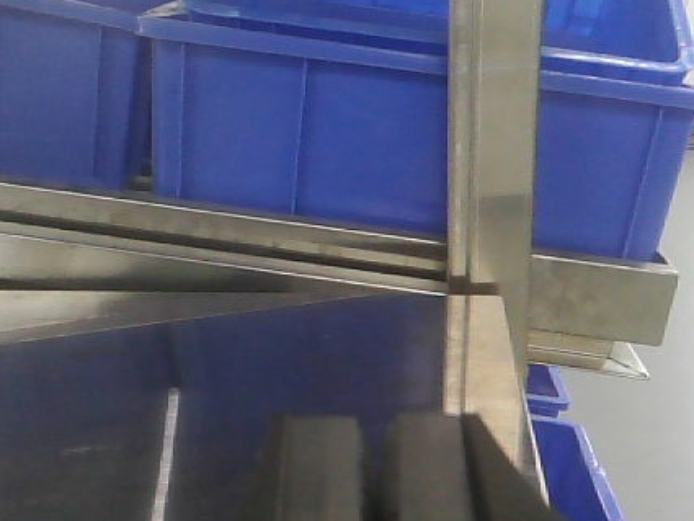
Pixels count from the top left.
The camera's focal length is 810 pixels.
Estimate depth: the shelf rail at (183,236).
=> 67.7 cm
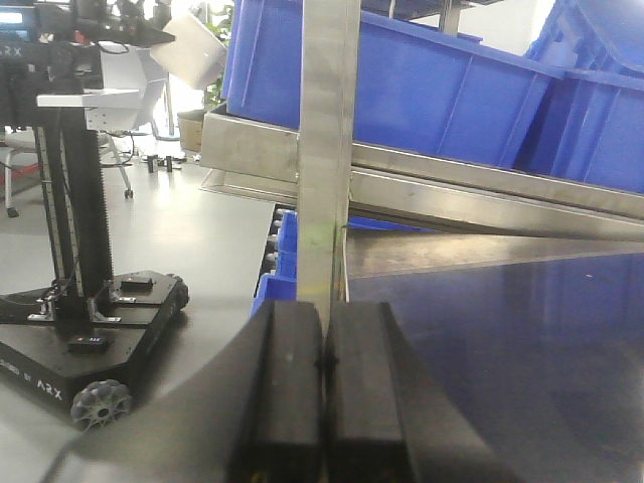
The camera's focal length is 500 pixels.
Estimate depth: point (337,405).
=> 7.9 cm
